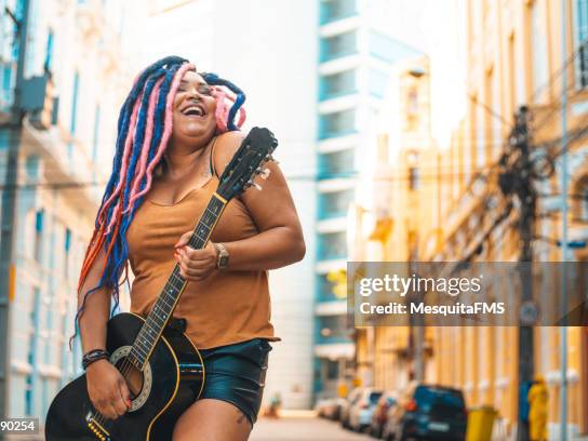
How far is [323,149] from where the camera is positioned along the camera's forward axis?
10.2m

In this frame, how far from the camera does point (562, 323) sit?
13587 mm

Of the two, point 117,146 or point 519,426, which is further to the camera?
point 519,426

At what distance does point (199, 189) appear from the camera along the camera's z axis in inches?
101

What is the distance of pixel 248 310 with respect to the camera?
2.51 meters

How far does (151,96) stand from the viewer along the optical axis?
2.62m

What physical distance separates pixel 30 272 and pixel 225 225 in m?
7.64

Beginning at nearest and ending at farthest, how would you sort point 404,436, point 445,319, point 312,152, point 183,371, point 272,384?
point 183,371 < point 445,319 < point 312,152 < point 404,436 < point 272,384

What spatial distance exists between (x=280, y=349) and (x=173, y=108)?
1271 cm

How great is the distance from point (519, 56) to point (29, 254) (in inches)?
292

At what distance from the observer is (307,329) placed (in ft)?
44.4

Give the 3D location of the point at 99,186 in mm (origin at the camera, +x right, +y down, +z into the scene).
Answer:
(-1002, -176, 6221)

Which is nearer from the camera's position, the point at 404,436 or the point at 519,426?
the point at 519,426

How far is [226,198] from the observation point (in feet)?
7.92

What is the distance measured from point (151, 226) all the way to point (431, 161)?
13.4 metres

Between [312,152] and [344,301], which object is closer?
[312,152]

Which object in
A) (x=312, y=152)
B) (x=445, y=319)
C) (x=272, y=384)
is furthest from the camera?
(x=272, y=384)

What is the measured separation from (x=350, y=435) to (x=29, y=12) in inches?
650

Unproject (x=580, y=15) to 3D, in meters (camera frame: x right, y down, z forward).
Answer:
(3.35, -2.39, 14.10)

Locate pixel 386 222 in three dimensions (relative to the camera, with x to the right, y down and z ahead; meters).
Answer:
(2.48, 0.04, 32.39)

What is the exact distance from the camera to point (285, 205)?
8.29ft

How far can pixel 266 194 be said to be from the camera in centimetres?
251

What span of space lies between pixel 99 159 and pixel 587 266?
469 centimetres
